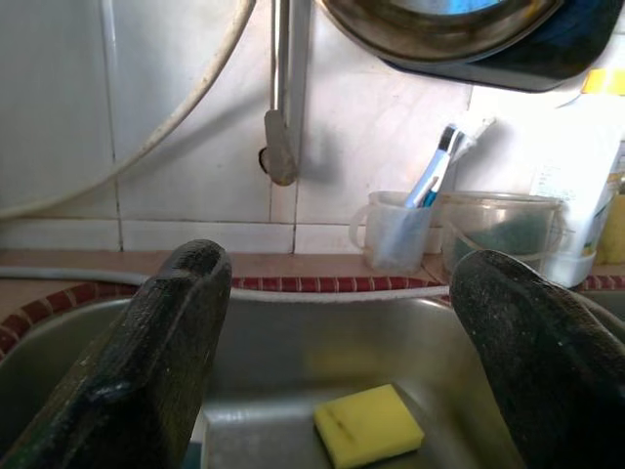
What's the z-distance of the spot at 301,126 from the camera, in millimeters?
approximately 418 millimeters

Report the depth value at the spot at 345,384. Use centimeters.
approximately 43.2 centimeters

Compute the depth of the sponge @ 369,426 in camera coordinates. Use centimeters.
approximately 39.3 centimeters

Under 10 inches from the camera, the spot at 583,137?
no

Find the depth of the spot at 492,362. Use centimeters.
approximately 8.4 centimeters

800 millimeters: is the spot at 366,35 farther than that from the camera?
no

